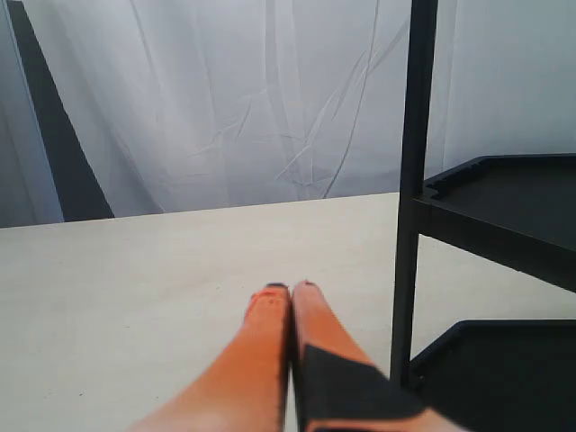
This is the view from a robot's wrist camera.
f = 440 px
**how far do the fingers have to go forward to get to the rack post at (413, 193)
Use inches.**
about 6.4 in

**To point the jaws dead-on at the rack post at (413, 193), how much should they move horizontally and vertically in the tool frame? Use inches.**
3.1 in right, then 1.0 in down

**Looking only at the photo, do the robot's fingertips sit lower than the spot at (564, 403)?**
no

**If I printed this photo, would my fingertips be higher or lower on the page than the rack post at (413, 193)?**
lower

